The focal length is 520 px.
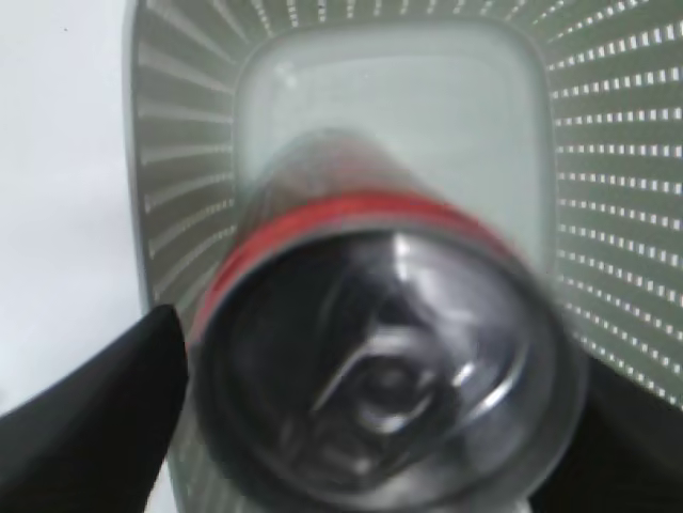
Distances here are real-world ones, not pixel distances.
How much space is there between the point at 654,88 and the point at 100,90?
0.632 feet

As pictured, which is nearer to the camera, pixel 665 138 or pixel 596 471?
pixel 596 471

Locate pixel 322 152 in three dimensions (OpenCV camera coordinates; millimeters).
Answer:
(-8, -33, 204)

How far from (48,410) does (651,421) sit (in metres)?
0.087

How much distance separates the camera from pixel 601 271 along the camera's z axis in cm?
19.2

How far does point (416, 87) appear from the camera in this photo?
0.201 meters

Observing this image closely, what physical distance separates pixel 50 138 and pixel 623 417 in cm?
21.2

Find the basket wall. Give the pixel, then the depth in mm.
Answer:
(609, 159), 183 mm

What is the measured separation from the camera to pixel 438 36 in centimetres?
19.6

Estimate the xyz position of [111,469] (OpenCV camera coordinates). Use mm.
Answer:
(-38, 38, 86)

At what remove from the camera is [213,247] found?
19.2 centimetres

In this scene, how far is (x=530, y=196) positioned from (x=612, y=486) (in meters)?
0.152

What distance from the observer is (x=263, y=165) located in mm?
205

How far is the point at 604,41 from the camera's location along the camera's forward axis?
175 millimetres

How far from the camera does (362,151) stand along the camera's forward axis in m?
0.205

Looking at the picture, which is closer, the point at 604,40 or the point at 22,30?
the point at 604,40

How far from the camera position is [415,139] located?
20.4 cm

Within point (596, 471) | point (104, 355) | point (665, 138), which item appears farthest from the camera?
point (665, 138)
